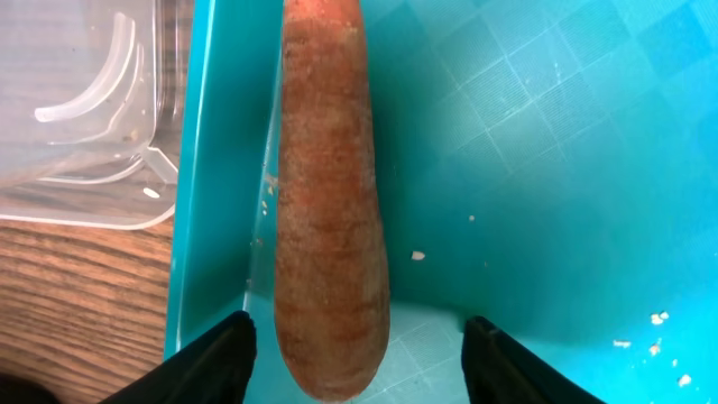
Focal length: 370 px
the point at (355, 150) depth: 0.079 metres.
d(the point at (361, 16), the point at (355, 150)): 0.030 metres.
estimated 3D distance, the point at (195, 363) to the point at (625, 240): 0.104 metres.
